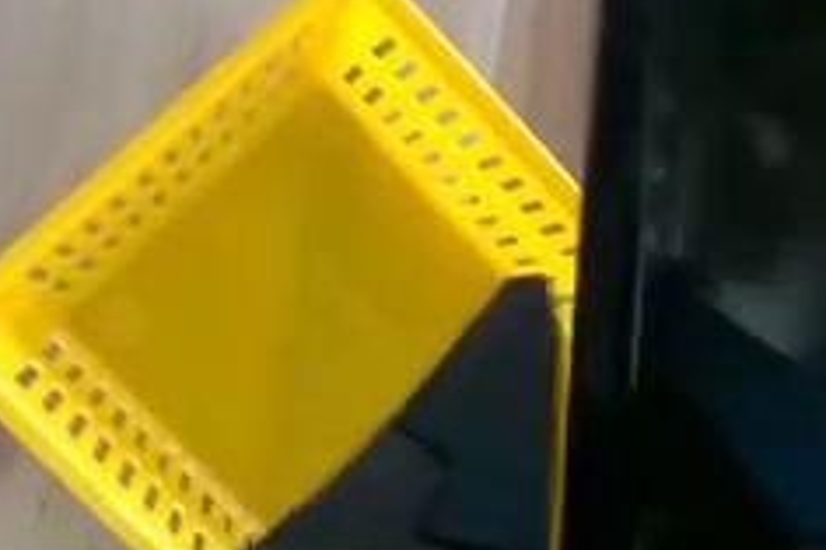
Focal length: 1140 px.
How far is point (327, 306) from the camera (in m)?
0.286
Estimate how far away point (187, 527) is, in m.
0.238
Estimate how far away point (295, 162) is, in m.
0.285
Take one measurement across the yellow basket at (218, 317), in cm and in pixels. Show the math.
Actual span ≈ 11.4 cm
Edge pixels: (70, 486), (504, 105)
Apparent span = √((504 − 70)² + (486 − 105)²) = 578 px
